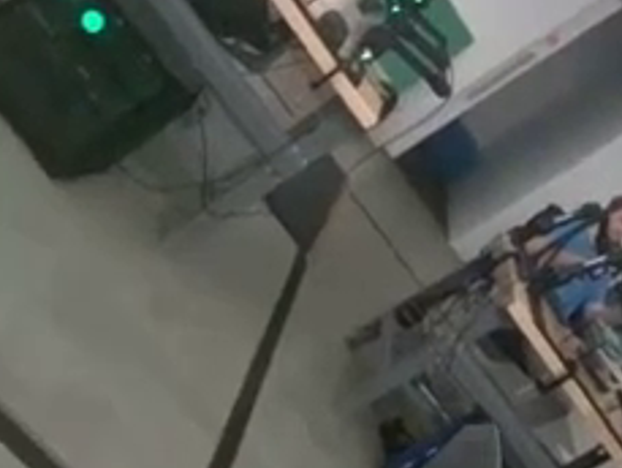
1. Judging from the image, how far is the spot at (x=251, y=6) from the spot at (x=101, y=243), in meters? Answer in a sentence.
The spot at (x=251, y=6) and the spot at (x=101, y=243) are 0.87 m apart.
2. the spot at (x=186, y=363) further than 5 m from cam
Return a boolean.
false
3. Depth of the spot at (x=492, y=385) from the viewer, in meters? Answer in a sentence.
The spot at (x=492, y=385) is at a depth of 3.38 m.
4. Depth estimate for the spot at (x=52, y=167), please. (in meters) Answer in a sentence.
The spot at (x=52, y=167) appears at a camera distance of 2.84 m.
